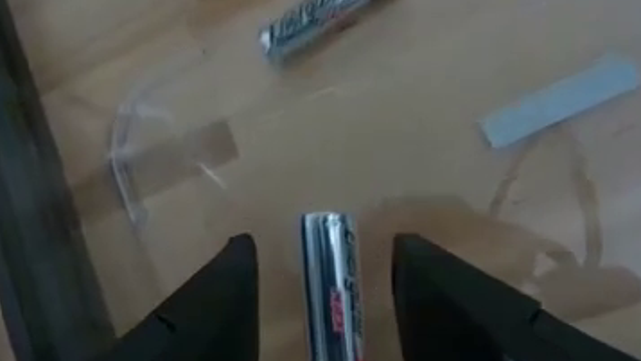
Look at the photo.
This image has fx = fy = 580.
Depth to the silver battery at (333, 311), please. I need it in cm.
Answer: 14.2
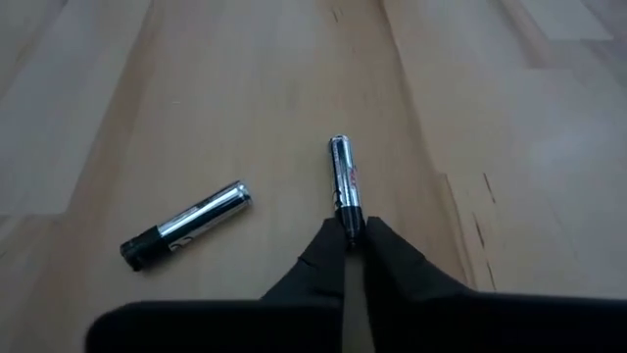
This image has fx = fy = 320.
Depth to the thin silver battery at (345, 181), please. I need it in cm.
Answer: 10.9
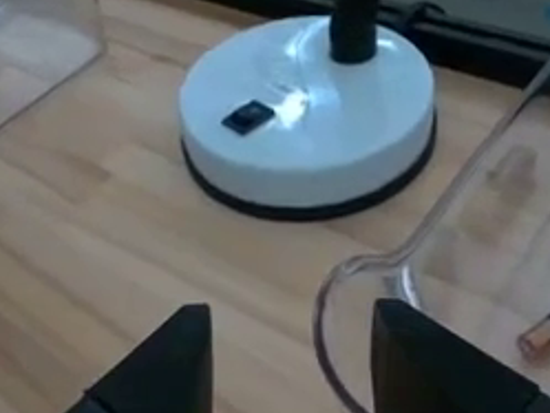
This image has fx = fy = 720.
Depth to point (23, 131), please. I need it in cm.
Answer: 39.9
